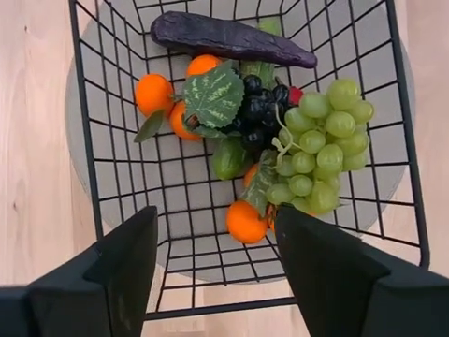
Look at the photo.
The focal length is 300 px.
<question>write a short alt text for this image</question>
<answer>a gripper reaching toward a wire basket of colorful fruit and vegetables.</answer>
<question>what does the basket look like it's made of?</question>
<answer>black metal wire</answer>
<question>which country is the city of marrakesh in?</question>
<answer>marrakesh is in morocco.</answer>
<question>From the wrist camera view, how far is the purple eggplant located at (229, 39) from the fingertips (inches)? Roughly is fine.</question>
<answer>9 in.</answer>
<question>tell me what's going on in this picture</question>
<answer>a two-fingered black gripper is hovering over a black wire basket of fruit and vegetables, seen from above. inside are a long purple eggplant, green and dark grapes, some small orange fruits and a few green leaves. the basket sits over a round grey surface with light wood around it.</answer>
